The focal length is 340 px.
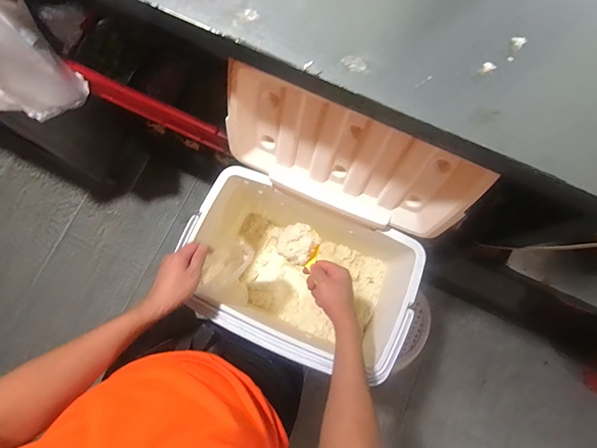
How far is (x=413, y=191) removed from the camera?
61.3 centimetres

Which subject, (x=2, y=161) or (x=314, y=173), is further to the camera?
(x=2, y=161)

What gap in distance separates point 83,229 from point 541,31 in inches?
71.01

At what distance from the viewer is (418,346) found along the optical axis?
101.6 centimetres

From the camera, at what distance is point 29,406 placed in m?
0.408

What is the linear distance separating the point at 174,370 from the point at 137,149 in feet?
4.566

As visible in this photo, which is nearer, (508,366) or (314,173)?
(314,173)

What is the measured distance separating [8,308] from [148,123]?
3.596ft

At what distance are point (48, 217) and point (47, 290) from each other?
350 millimetres

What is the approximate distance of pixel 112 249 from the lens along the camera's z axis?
1.595 m

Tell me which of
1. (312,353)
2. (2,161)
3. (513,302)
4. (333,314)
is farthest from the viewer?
(2,161)

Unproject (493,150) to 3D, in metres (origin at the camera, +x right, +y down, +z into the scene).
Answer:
(0.221, -0.083, 0.399)

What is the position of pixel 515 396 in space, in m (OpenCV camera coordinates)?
(0.933, 0.742, 1.512)

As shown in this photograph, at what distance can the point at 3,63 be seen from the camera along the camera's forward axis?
0.737m

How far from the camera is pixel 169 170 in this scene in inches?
61.61

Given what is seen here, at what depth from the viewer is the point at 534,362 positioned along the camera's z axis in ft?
4.970

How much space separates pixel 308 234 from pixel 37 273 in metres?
1.582

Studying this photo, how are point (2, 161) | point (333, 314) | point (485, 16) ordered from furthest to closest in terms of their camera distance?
point (2, 161) → point (333, 314) → point (485, 16)

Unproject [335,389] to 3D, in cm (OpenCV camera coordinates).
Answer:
(5.5, 24.9, 52.2)

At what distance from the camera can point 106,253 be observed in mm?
1596

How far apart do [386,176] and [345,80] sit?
0.237m

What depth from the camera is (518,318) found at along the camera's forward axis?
4.934 ft

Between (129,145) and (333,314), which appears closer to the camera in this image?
(333,314)
